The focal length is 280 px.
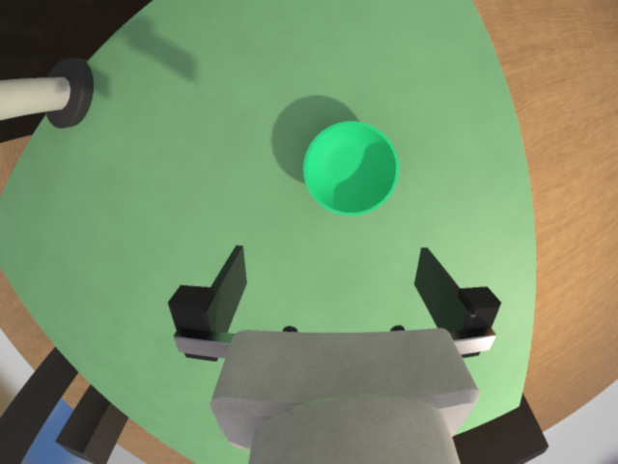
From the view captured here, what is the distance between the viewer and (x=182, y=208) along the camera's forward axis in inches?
11.38

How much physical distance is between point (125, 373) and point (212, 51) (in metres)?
0.593

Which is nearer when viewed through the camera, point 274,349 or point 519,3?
point 274,349

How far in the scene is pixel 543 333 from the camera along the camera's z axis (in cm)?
135.2

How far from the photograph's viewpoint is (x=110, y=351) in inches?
16.31

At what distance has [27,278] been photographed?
1.195ft

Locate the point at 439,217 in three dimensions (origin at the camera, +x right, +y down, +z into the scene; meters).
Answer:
(0.142, -0.016, 0.280)

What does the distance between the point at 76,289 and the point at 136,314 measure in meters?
0.135

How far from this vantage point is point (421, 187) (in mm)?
269

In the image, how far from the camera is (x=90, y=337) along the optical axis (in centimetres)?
40.6

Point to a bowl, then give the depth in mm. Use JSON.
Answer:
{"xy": [351, 168], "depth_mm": 261}

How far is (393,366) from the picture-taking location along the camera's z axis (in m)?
0.065

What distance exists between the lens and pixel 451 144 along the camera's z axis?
0.249 metres

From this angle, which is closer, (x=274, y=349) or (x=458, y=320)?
(x=274, y=349)

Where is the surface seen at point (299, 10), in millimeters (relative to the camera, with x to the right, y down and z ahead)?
(-9, -207, 204)

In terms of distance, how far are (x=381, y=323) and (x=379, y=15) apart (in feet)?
1.153

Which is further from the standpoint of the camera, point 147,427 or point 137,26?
point 147,427

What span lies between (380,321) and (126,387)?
22.43 inches
